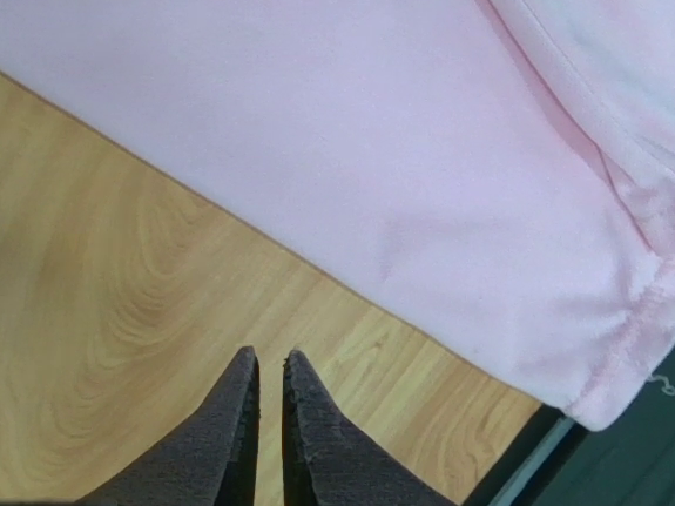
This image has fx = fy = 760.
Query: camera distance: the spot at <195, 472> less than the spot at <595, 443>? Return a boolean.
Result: True
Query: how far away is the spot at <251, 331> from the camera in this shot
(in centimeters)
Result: 28.2 centimeters
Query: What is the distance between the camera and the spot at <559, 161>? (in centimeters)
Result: 29.8 centimeters
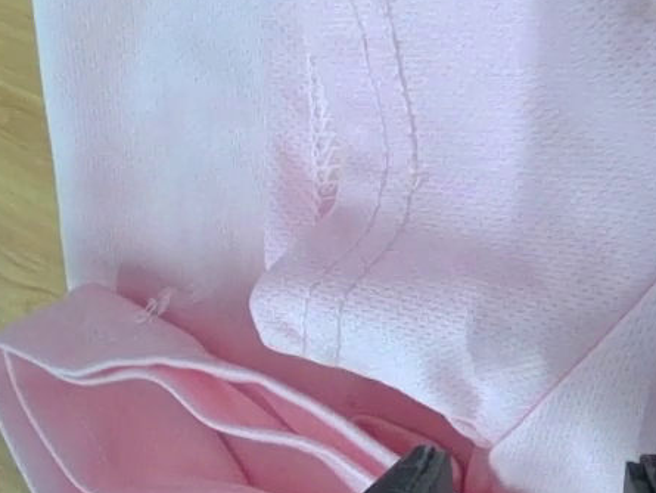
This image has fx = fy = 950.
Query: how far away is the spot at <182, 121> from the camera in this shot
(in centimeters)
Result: 21.5 centimeters
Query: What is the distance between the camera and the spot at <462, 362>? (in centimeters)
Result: 16.5 centimeters
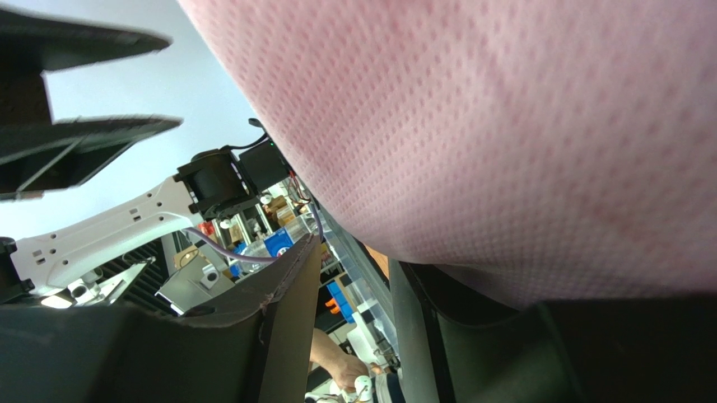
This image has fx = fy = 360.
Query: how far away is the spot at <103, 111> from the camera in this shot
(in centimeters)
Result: 66.8 centimeters
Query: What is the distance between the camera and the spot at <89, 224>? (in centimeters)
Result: 42.7 centimeters
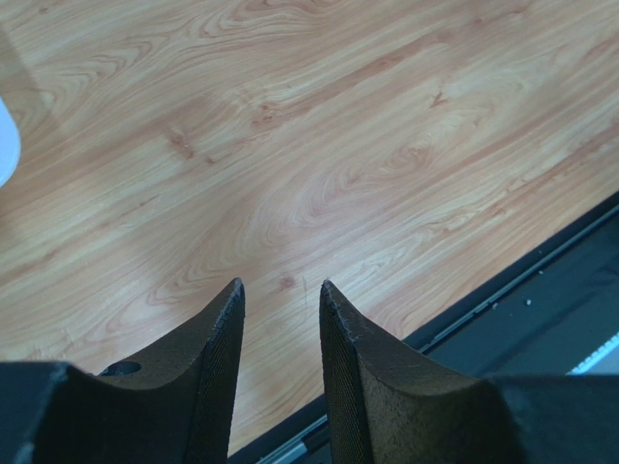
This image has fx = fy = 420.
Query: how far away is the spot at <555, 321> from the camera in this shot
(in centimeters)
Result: 49.8 centimeters
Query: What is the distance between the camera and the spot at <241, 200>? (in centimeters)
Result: 41.1 centimeters
